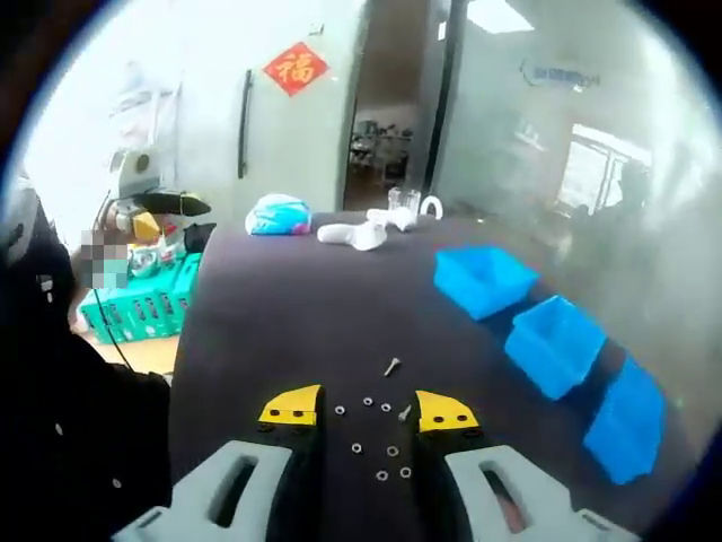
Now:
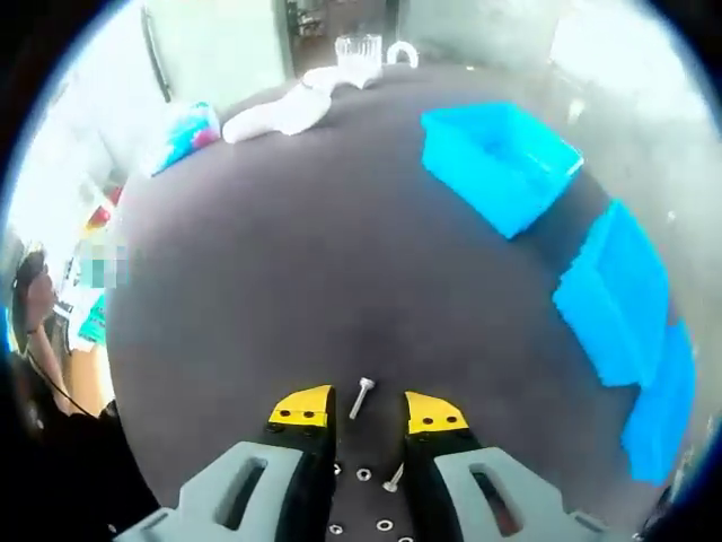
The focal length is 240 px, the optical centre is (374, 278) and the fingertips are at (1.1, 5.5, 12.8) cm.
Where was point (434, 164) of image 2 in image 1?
[440, 282]
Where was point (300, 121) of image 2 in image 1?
[367, 243]
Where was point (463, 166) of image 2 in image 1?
[455, 281]
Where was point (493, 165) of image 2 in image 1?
[475, 282]
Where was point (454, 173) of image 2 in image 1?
[451, 286]
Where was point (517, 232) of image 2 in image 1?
[483, 317]
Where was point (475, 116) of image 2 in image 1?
[468, 255]
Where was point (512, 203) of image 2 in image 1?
[482, 301]
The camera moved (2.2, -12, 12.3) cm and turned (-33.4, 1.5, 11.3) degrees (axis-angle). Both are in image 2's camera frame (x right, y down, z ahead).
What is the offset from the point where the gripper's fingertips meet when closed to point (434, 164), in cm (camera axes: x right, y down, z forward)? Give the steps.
Match in image 1: (440, 282)
Lens distortion: too large to triangulate
Depth ~ 19.1 cm
Right of the camera ~ 5.4 cm
Down from the camera ~ -10.1 cm
From the fingertips = (right, down, depth) - fingertips = (5.4, -10.1, 19.1) - (1.1, 5.5, 12.8) = (4.3, -15.6, 6.3) cm
Would closing now pinch that exact spot? no
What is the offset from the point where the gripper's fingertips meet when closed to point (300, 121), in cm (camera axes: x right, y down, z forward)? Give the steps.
Match in image 1: (367, 243)
Lens distortion: too large to triangulate
Depth ~ 22.0 cm
Right of the camera ~ -8.3 cm
Down from the camera ~ -17.8 cm
From the fingertips = (right, down, depth) - fingertips = (-8.3, -17.8, 22.0) - (1.1, 5.5, 12.8) = (-9.4, -23.3, 9.2) cm
Would closing now pinch that exact spot? no
